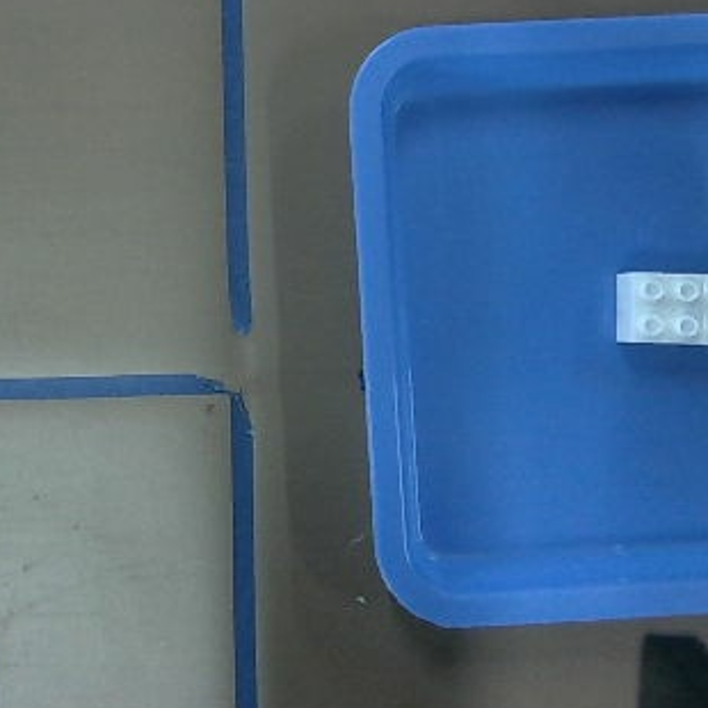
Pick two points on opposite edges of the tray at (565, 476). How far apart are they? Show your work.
Physical size ≈ 26.3 cm
Edge pixels: (644, 19), (669, 612)
Size in pixels = √((669 - 644)² + (612 - 19)²) = 594 px
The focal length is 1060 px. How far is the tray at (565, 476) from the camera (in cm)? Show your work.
Distance from the camera = focal length · physical size / size in pixels = 1060 · 26.3 / 594 = 46.9 cm
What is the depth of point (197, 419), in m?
0.496
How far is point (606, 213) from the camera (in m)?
0.500
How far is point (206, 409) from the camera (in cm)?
49.6
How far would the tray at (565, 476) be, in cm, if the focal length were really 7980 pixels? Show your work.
Distance from the camera = focal length · physical size / size in pixels = 7980 · 26.3 / 594 = 353.3 cm
